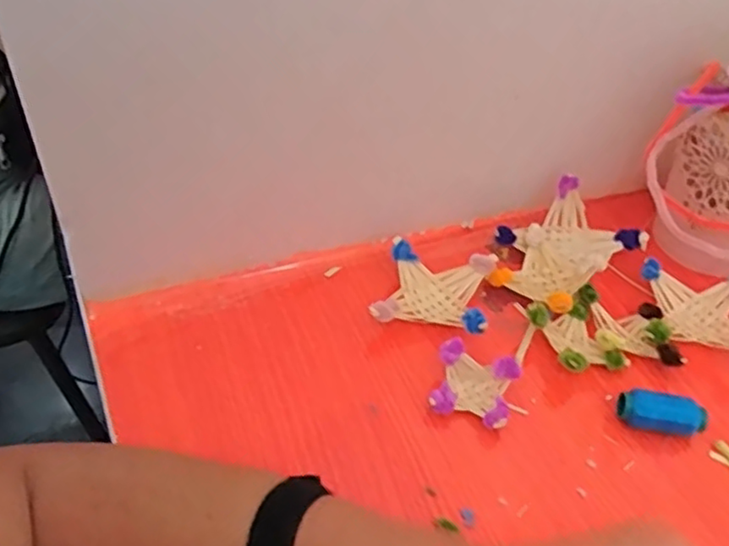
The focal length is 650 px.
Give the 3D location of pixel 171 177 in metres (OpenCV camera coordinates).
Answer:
(-0.222, -0.109, 0.751)

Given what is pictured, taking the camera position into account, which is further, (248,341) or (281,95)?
(281,95)

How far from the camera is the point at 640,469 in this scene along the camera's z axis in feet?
1.419

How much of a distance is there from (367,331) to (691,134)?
30.0cm

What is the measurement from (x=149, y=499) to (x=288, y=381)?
174 mm

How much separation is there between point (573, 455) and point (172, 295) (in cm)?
31.0

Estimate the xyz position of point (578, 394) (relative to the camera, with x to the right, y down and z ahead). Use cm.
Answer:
(15.8, 9.0, 48.5)

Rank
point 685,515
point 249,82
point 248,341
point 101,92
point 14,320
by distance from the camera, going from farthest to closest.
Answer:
1. point 14,320
2. point 249,82
3. point 101,92
4. point 248,341
5. point 685,515

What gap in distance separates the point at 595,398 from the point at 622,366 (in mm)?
33

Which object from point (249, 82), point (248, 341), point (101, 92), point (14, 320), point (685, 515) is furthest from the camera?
point (14, 320)

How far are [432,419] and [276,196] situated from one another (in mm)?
485

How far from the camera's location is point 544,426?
0.453 m

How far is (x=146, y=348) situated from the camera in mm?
506

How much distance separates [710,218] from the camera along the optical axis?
21.04 inches

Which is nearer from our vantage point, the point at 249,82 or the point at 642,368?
the point at 642,368

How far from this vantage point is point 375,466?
420 millimetres

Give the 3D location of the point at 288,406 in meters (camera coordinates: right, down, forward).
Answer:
(-0.051, 0.090, 0.443)

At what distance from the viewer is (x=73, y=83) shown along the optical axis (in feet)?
1.772

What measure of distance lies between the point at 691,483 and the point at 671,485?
0.014m

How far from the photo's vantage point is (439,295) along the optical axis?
0.528 meters

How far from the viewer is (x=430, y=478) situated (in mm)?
420

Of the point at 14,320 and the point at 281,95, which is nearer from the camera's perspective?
the point at 281,95

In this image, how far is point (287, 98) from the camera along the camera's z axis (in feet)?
2.470
